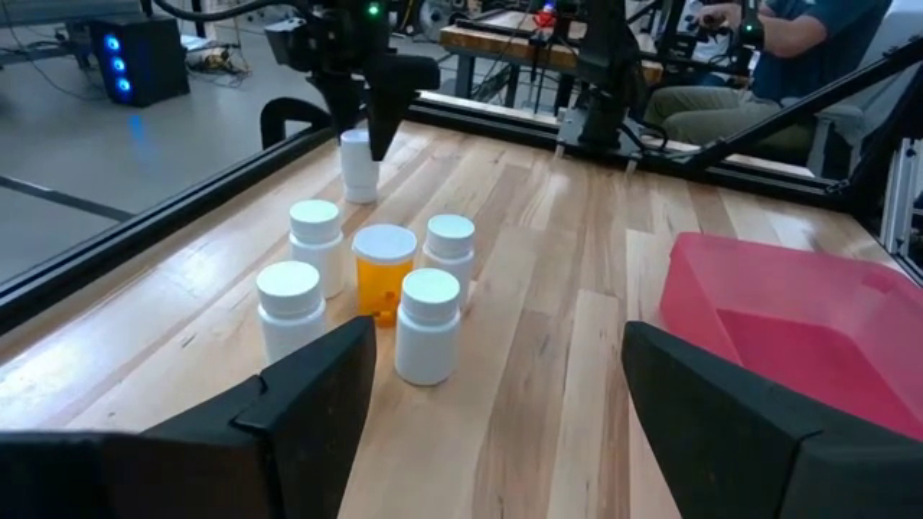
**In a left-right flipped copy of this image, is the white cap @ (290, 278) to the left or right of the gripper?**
right

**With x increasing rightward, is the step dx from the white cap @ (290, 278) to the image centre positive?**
yes

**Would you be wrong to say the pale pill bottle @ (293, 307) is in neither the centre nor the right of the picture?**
no

